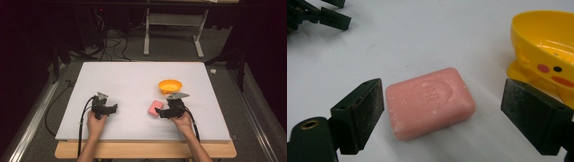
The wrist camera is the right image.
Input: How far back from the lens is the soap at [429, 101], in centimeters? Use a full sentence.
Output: In this image, the depth of the soap at [429, 101] is roughly 13.2 cm.
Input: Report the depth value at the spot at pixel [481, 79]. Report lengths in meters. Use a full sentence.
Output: The camera sees the spot at pixel [481, 79] at a depth of 0.175 m.
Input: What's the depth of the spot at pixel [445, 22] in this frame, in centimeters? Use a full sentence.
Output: Looking through the camera, the spot at pixel [445, 22] is about 23.9 cm away.
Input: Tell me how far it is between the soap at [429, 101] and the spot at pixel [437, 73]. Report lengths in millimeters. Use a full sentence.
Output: The distance separating the soap at [429, 101] and the spot at pixel [437, 73] is roughly 31 mm.
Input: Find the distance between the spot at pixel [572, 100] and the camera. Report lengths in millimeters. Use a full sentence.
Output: Relative to the camera, the spot at pixel [572, 100] sits at a depth of 144 mm.
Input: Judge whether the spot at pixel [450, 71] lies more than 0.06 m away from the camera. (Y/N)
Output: Y
